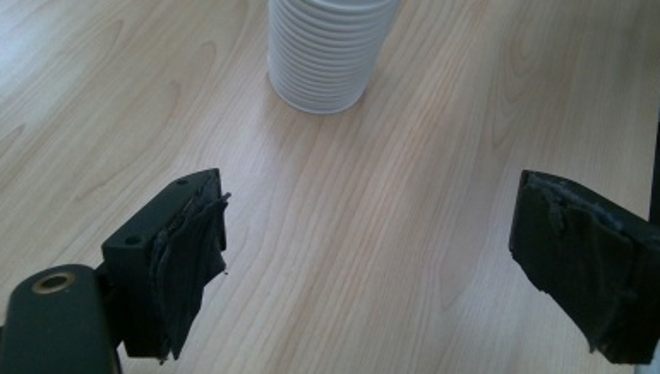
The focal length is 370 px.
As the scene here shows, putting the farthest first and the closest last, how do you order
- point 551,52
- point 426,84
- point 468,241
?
point 551,52 > point 426,84 > point 468,241

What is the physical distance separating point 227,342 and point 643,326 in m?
0.187

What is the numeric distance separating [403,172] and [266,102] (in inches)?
4.23

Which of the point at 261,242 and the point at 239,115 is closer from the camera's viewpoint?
the point at 261,242

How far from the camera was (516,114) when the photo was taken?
0.292m

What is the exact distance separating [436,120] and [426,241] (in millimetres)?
93

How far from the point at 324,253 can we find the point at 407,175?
3.12 inches

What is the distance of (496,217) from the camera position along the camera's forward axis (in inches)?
10.08

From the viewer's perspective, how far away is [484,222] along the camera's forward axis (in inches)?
9.96

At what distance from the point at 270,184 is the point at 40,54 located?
7.03 inches

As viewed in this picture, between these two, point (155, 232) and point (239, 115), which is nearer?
point (155, 232)

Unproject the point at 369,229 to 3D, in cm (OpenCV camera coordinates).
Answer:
(2.5, 2.7, 23.9)

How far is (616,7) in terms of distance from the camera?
35.8cm

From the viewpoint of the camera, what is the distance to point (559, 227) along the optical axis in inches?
3.08

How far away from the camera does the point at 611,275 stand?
67 millimetres

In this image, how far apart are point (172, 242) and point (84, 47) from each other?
0.836 feet

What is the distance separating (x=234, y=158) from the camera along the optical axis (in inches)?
9.51

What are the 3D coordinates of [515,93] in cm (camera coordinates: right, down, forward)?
(15.0, -7.6, 29.9)

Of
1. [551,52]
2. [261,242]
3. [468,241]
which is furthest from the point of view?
[551,52]

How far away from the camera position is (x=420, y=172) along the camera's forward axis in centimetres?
25.9

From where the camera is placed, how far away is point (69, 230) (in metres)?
0.211

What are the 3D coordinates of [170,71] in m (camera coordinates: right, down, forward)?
(-0.111, -0.081, 0.258)

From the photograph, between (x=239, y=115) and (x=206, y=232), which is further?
(x=239, y=115)
